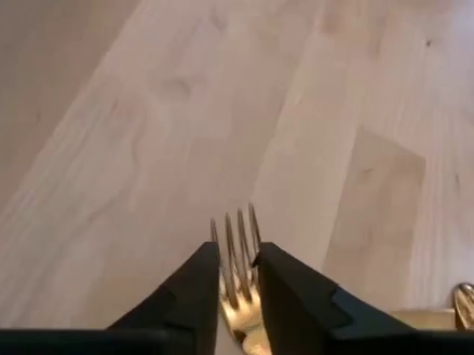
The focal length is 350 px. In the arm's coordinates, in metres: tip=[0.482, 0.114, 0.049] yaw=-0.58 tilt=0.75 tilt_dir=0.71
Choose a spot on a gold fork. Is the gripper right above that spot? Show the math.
Gold fork: at (235, 270)
Spot straight below the gripper: (206, 279)
Error right in the image ≈ 0.014 m
Error up in the image ≈ 0.004 m
Image right, in the arm's axes = (cos(yaw), sin(yaw)) = (cos(-0.58), sin(-0.58)) = (0.836, -0.548)
Image up, in the arm's axes = (-sin(yaw), cos(yaw)) = (0.548, 0.836)
Move = error right × image right + error up × image up = 0.014 × (0.836, -0.548) + 0.004 × (0.548, 0.836) = (0.014, -0.004) m
Goal = tip + move = (0.482, 0.114) + (0.014, -0.004) = (0.496, 0.110) m
Distance to move = √(0.014² + (-0.004)²) = 0.015 m
Lined up (within 0.02 m)? 0.015 < 0.02, so yes
